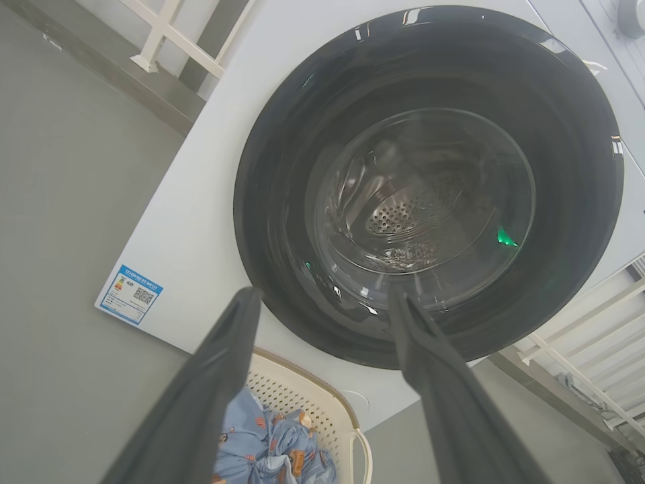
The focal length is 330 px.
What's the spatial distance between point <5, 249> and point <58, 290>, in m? 0.106 metres
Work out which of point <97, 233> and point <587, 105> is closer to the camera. point <587, 105>
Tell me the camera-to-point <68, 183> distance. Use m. 0.689 metres
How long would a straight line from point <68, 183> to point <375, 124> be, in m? 0.667 metres
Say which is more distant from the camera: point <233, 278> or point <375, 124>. point <233, 278>
